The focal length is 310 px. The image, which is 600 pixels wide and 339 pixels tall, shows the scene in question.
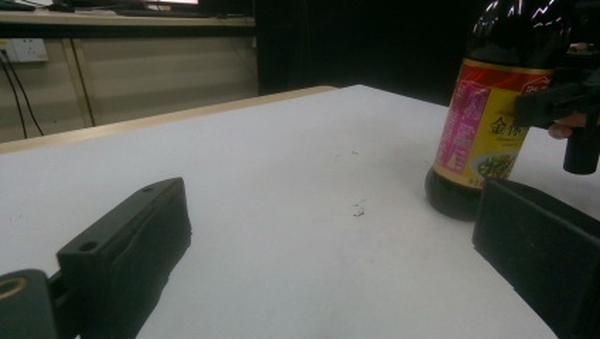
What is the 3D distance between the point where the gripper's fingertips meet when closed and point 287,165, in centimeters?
23.3

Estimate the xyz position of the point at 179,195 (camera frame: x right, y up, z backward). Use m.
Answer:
(-0.033, -0.007, -0.084)

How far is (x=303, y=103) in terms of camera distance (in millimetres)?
563

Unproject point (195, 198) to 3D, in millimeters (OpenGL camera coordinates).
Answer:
(-95, -26, -279)

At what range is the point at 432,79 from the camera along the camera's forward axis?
3.070ft

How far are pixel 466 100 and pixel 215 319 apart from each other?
23.8 cm

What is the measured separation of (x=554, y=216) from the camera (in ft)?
0.221

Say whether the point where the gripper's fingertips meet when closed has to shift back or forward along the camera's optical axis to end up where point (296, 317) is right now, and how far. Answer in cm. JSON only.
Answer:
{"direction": "forward", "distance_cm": 6.4}

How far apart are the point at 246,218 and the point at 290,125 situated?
23.2 cm

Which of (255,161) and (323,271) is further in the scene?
(255,161)

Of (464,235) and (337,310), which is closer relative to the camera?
(337,310)

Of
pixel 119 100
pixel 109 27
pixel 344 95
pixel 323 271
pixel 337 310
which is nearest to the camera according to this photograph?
pixel 337 310

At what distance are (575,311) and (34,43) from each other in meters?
1.471

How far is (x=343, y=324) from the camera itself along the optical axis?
175 millimetres

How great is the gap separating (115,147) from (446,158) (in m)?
0.355

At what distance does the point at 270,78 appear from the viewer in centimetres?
156.8

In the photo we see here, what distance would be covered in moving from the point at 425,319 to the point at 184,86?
164.1cm

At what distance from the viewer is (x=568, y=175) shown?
371 mm

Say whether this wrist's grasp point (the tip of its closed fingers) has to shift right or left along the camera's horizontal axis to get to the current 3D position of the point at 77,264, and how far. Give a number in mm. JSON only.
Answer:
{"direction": "left", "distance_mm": 50}

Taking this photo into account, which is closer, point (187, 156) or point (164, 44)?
point (187, 156)

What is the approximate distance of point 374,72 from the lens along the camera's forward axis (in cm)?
111.0

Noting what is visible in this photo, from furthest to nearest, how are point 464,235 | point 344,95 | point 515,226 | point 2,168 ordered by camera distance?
point 344,95
point 2,168
point 464,235
point 515,226

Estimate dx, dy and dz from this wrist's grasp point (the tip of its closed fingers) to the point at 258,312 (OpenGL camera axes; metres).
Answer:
(-0.034, -0.076, -0.065)

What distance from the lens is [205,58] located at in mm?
1620

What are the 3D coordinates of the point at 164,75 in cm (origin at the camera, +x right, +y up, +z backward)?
(-65.6, 45.7, -148.3)

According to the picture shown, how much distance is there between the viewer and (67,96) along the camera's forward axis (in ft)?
3.946

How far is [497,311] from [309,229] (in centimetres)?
13.6
